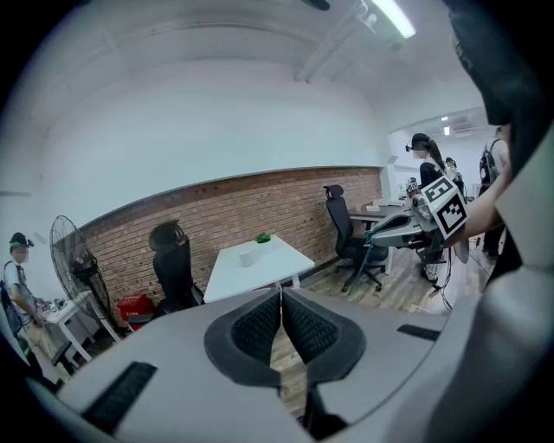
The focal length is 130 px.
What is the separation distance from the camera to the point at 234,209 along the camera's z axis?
130.1 centimetres

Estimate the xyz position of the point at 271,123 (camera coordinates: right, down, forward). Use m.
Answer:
(-0.080, -1.079, 1.222)

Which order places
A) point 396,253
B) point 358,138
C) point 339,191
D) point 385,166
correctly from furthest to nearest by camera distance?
point 385,166 → point 358,138 → point 396,253 → point 339,191

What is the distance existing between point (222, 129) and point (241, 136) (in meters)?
0.21

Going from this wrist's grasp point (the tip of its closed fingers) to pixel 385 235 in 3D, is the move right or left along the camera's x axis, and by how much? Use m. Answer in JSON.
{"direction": "right", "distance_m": 0.201}

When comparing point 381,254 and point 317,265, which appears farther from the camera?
point 317,265

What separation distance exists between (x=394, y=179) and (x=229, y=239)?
128.39 inches

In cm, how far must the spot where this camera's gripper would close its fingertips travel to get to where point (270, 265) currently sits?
69.9

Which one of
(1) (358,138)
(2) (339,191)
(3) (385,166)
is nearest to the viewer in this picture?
(2) (339,191)

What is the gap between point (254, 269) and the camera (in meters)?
0.76

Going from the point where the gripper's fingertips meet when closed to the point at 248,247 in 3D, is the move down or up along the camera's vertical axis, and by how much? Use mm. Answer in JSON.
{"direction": "down", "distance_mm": 186}

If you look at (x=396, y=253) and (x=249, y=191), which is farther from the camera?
(x=396, y=253)

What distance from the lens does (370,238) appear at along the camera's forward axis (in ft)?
0.81

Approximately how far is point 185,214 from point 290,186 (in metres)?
1.17

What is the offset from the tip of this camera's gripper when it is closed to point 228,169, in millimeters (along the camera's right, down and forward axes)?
(-479, -550, 1015)

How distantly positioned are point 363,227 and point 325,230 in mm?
550

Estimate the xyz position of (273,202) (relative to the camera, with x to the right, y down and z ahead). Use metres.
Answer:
(-0.053, -0.228, 1.454)

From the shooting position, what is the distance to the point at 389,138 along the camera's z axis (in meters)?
1.88

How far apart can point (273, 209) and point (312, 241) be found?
0.70m

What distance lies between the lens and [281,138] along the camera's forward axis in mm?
1282

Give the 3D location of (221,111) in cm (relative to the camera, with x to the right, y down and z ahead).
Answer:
(-58.3, -112.9, 102.5)

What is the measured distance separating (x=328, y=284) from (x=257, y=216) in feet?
3.91

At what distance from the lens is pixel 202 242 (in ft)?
3.96

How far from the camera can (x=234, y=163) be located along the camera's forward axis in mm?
1139

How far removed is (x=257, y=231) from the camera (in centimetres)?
141.1

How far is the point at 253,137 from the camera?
1.17m

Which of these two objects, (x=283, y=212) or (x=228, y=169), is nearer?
(x=228, y=169)
